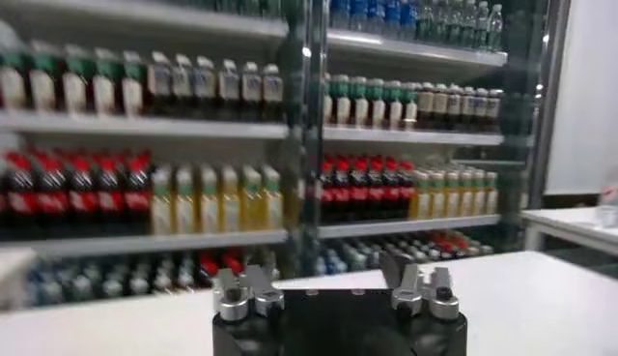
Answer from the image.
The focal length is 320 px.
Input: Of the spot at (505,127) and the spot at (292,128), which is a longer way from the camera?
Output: spot at (505,127)
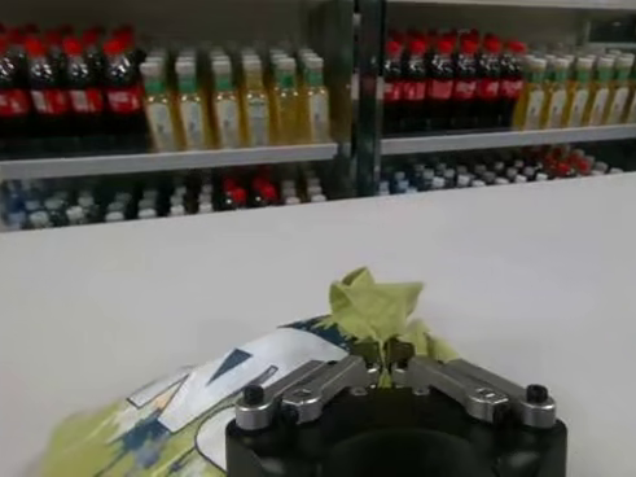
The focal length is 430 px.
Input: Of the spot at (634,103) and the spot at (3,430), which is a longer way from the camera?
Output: spot at (634,103)
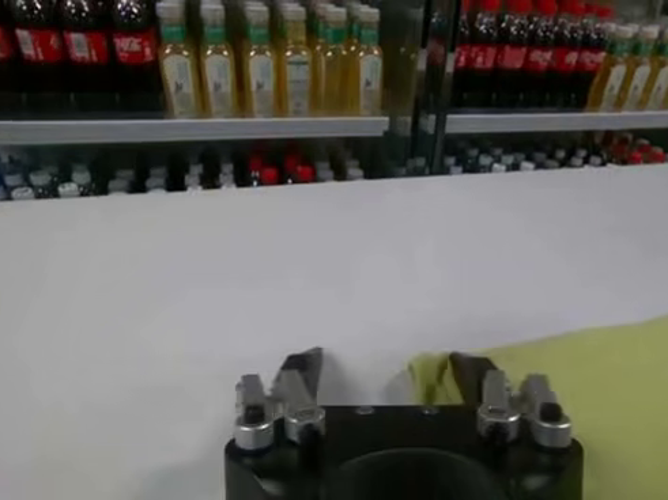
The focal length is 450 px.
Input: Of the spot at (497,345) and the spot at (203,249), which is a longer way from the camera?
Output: spot at (203,249)
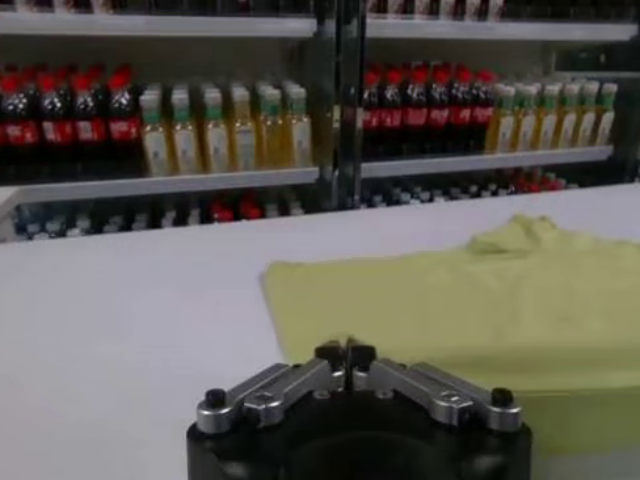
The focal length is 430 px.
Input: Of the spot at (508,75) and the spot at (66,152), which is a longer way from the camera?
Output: spot at (508,75)
